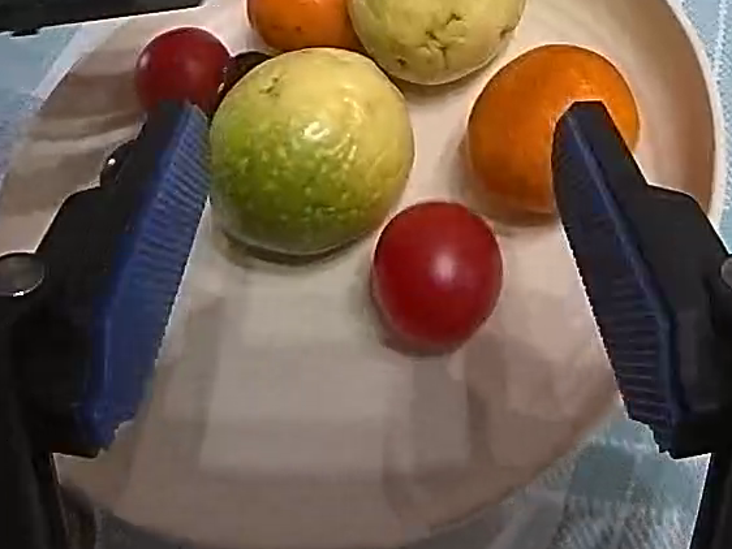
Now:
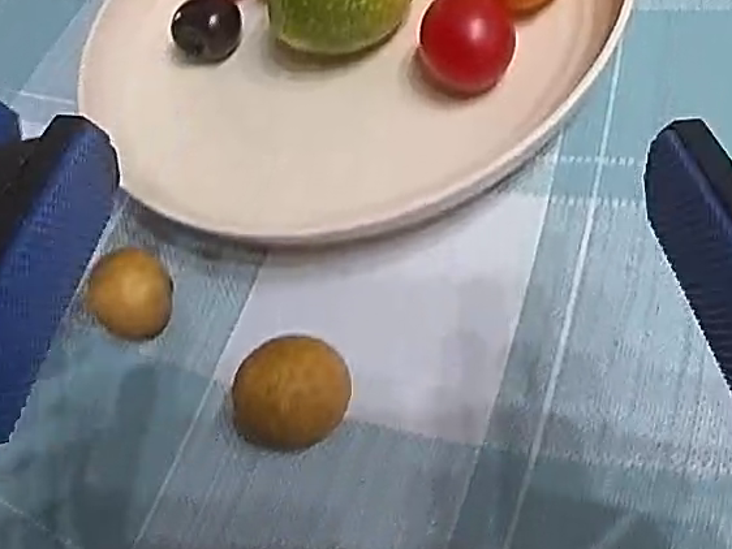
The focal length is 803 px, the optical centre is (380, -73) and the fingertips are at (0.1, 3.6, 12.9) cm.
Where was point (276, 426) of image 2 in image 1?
out of view
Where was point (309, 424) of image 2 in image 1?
out of view
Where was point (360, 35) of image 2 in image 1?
[327, 241]
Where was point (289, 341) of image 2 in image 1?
out of view
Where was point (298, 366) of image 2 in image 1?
out of view
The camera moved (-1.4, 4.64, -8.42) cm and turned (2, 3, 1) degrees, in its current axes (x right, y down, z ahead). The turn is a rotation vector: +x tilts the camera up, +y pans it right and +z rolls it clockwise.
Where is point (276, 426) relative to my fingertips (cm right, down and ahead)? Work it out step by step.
Match in image 1: out of view, so can't triangulate
Estimated depth ≈ 16.6 cm
Right of the camera ≈ -2.5 cm
Down from the camera ≈ 12.1 cm
Offset = (right, down, depth) - fingertips = (-2.5, 12.1, 16.6) - (0.1, 3.6, 12.9) = (-2.6, 8.5, 3.7) cm
Between the fingers? no
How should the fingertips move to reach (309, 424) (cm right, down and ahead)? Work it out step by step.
Match in image 1: out of view, so can't triangulate
Estimated depth ≈ 16.6 cm
Right of the camera ≈ -1.7 cm
Down from the camera ≈ 12.0 cm
Offset = (right, down, depth) - fingertips = (-1.7, 12.0, 16.6) - (0.1, 3.6, 12.9) = (-1.8, 8.4, 3.7) cm
Between the fingers? no
